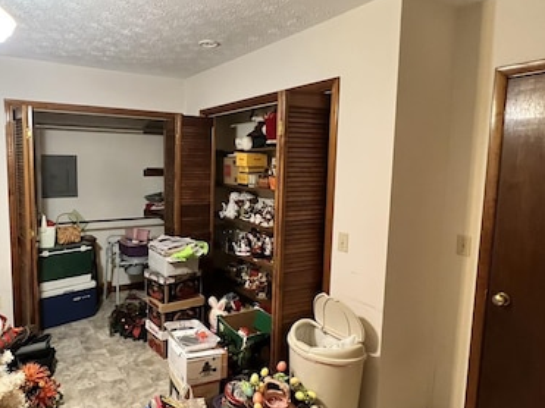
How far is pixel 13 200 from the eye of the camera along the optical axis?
9.28 ft

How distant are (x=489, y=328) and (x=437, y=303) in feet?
0.85

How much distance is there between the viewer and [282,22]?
2.34 meters

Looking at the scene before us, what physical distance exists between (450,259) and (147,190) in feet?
11.0

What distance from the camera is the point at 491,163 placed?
7.21 ft

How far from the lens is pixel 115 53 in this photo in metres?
2.75

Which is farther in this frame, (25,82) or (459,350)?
(25,82)

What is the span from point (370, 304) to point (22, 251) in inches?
108

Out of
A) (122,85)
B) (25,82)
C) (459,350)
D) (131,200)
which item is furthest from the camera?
(131,200)

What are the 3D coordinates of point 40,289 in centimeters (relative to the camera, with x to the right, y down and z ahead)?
(-214, 79, 311)

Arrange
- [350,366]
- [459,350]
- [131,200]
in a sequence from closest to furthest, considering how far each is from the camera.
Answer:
[350,366] → [459,350] → [131,200]

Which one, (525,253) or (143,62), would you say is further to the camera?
(143,62)

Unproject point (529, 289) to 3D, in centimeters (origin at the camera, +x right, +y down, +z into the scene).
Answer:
(120, 42, 211)

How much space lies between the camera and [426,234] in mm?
2284

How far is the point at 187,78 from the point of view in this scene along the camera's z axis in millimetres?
3690

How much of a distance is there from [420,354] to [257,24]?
2.17 meters

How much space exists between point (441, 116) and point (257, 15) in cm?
116

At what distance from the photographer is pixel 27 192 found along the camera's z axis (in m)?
2.80

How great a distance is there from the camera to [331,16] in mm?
2288

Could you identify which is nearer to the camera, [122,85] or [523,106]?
[523,106]

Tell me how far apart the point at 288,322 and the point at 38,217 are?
282 centimetres

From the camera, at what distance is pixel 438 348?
2.43 m

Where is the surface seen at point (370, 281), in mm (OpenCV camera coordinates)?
(490, 410, 2150)
